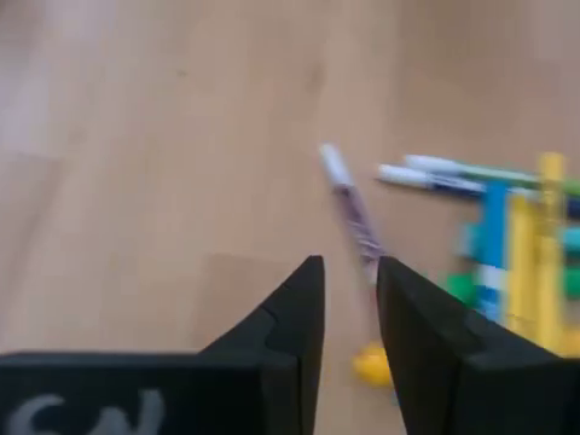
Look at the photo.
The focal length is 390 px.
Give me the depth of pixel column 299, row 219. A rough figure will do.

22 centimeters

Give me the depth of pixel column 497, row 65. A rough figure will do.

25 centimeters

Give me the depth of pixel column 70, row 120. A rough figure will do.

24 centimeters

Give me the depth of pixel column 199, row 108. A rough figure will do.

25 centimeters

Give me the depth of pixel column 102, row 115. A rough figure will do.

24 centimeters

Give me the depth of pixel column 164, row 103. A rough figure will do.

25 centimeters

